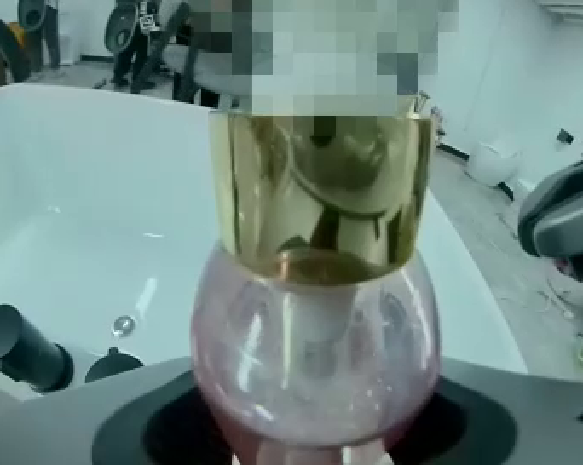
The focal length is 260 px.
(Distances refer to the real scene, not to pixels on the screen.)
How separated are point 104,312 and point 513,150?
4.318 meters

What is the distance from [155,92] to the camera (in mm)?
2254

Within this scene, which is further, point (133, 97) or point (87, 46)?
point (87, 46)

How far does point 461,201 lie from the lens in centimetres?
215.1

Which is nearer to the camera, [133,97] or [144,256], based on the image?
[133,97]

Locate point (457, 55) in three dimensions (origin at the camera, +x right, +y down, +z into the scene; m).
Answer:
(2.135, -2.286, 2.540)

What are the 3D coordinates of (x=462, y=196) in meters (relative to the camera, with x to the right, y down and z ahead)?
(1.696, -0.348, 2.246)

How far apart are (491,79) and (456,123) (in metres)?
0.806

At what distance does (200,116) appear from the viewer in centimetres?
67.1

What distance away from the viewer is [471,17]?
219.3 centimetres

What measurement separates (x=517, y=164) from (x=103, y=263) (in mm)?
4074

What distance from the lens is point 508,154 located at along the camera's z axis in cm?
268.2

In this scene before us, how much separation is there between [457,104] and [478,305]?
375.5cm

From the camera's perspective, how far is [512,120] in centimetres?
279.9

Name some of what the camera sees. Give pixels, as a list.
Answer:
- bottle (317, 336)

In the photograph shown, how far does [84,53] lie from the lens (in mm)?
2664

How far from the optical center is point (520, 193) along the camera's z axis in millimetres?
1950

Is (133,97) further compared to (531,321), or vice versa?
(531,321)
